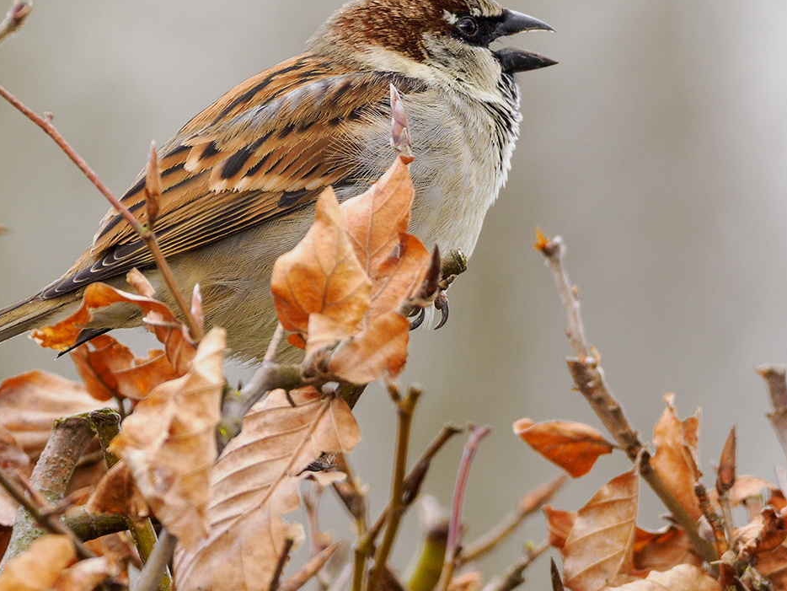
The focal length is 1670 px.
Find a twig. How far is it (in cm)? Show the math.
Location: (602, 395)
Edge pixels: (538, 233), (705, 556)
Apparent span = sqrt((705 - 538)^2 + (556 - 233)^2) = 364 px
Actual span ≈ 7.1 cm
Depth = focal length * actual span / apparent span = 1670 * 7.1 / 364 = 32.6 cm
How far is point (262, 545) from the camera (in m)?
0.280
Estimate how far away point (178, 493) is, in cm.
27.2
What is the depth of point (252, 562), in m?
0.279
